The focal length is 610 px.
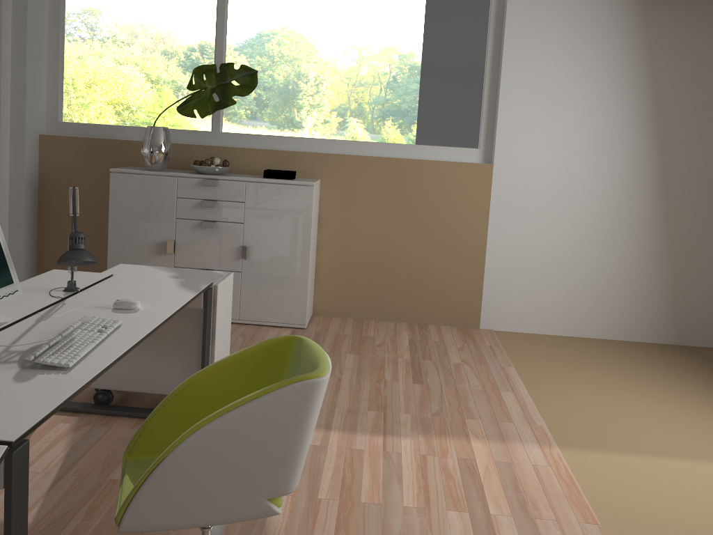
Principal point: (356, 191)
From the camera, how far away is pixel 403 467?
2711 millimetres

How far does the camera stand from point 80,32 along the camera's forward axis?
493cm

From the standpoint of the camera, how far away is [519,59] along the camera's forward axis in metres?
4.66

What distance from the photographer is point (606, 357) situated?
14.4 feet

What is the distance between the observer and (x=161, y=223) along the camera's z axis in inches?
178

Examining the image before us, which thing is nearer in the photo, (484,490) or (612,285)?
(484,490)

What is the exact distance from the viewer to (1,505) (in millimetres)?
2268

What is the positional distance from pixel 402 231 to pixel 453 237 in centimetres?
40

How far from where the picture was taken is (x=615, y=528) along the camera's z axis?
2372 mm

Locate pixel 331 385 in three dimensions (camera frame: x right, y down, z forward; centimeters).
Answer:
(-14, 112, 355)

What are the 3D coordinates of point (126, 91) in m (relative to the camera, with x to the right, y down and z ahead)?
(-1.86, -0.81, 4.96)

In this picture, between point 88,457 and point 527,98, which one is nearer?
point 88,457

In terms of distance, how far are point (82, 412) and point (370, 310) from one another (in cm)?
237

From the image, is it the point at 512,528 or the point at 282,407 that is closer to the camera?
the point at 282,407

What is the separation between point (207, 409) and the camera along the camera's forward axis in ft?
6.13

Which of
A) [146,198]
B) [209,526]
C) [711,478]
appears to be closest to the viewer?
[209,526]

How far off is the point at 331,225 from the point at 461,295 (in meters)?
1.17

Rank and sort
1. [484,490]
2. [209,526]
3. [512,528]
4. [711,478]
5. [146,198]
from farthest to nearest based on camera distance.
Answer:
1. [146,198]
2. [711,478]
3. [484,490]
4. [512,528]
5. [209,526]

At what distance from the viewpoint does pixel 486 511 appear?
7.96 feet

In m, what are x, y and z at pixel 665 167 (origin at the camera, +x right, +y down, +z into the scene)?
(2.35, -0.18, 4.67)

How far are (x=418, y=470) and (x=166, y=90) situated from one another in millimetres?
3522

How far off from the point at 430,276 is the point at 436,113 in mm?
1293

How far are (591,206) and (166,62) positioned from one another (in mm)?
3534
